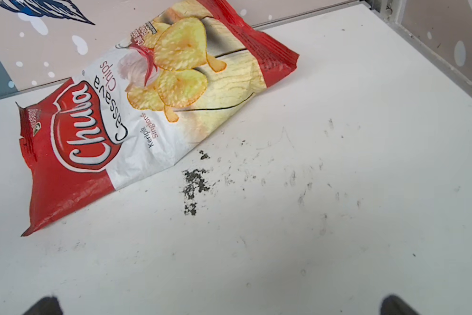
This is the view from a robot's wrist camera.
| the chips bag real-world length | 26 cm. |
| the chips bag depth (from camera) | 32 cm. |
